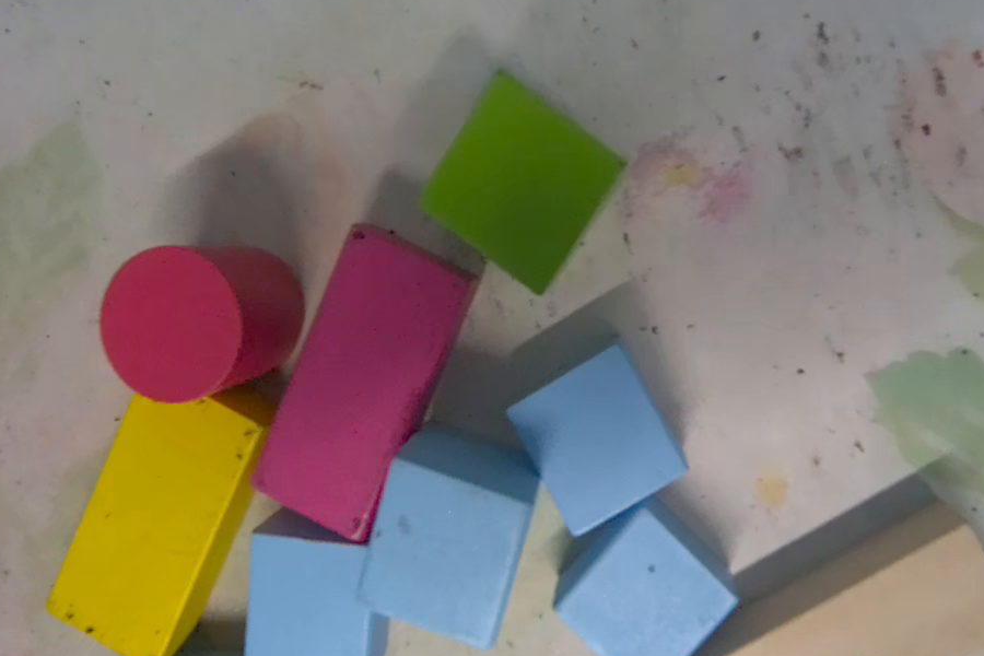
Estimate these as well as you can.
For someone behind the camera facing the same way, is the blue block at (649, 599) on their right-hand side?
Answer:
yes
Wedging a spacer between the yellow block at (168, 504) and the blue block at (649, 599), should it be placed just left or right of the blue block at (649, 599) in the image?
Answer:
left
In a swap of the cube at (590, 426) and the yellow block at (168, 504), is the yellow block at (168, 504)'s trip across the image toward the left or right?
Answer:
right
